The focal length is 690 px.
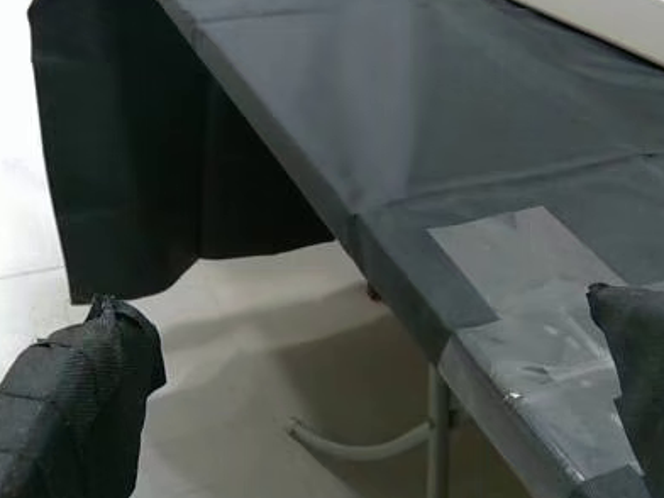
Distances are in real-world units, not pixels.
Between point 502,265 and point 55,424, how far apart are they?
0.198 metres

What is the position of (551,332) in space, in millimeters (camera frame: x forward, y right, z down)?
(220, 71, 27)

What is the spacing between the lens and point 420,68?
385mm

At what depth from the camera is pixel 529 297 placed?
234 millimetres

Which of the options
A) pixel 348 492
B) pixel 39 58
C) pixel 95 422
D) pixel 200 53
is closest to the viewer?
pixel 95 422

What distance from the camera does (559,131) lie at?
0.340 m

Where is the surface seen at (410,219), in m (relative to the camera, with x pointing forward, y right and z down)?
(0.265, 0.031, -0.011)

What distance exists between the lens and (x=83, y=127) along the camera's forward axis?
806 mm

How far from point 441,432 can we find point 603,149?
40.8 cm

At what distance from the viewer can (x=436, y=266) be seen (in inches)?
9.60

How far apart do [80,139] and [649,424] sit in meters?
0.811

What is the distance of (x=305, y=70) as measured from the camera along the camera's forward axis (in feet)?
1.210

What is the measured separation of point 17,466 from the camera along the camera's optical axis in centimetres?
6.7

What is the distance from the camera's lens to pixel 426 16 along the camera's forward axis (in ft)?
1.499

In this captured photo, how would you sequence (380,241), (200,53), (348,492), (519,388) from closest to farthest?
(519,388)
(380,241)
(200,53)
(348,492)

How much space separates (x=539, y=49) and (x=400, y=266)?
0.823 feet

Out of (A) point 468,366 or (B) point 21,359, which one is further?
(A) point 468,366

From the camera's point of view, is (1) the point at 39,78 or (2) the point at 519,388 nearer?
(2) the point at 519,388

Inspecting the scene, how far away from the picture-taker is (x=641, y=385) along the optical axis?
0.300ft

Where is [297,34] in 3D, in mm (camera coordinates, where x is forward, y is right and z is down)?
(409, -20, -126)

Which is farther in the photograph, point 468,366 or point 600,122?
point 600,122

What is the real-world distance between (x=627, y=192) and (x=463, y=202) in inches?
3.08

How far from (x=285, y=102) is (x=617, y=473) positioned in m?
0.227
